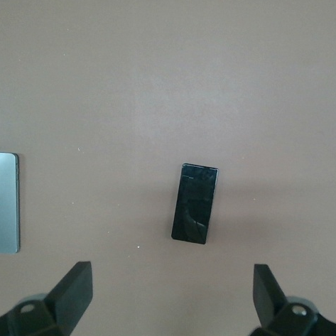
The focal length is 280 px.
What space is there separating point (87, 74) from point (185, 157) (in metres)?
0.25

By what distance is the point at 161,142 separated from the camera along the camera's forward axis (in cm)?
55.4

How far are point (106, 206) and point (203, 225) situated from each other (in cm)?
20.2

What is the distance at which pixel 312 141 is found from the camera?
0.52m

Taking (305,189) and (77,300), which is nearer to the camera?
(77,300)

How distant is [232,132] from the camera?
1.754ft

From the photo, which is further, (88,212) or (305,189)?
(88,212)

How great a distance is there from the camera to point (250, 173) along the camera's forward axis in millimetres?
538

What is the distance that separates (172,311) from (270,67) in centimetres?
53.9

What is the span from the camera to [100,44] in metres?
0.55

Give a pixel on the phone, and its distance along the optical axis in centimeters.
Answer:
(195, 203), 54.9 centimeters

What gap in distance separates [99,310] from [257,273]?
1.847 feet

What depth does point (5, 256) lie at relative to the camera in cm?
61.6

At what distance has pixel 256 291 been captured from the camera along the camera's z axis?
14.1 centimetres

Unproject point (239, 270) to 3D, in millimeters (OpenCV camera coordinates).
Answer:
(149, 213, 557)

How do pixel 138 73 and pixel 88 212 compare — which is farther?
pixel 88 212

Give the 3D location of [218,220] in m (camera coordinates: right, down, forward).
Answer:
(0.103, 0.106, 0.554)

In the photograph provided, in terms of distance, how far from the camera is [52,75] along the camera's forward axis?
1.864 ft
